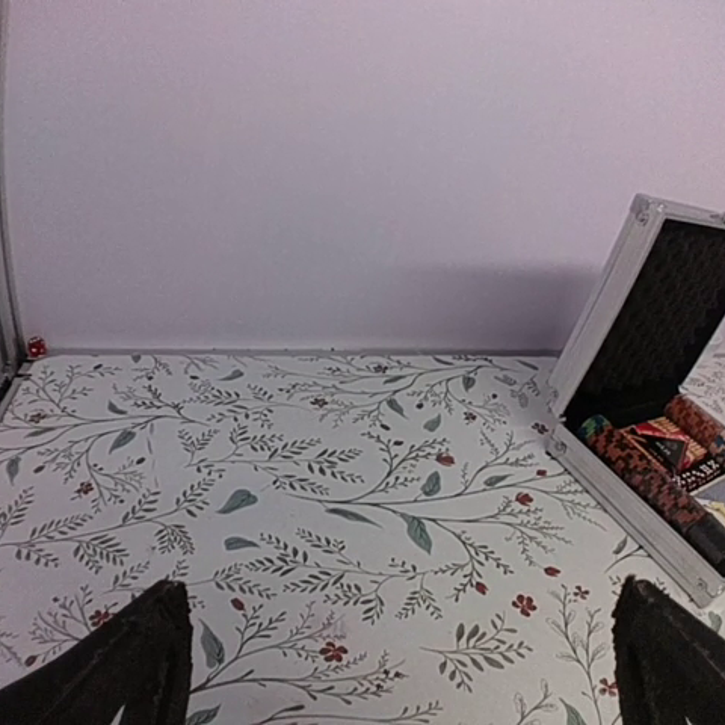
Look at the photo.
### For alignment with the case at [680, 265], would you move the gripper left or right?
right

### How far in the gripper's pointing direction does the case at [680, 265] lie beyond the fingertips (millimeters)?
307

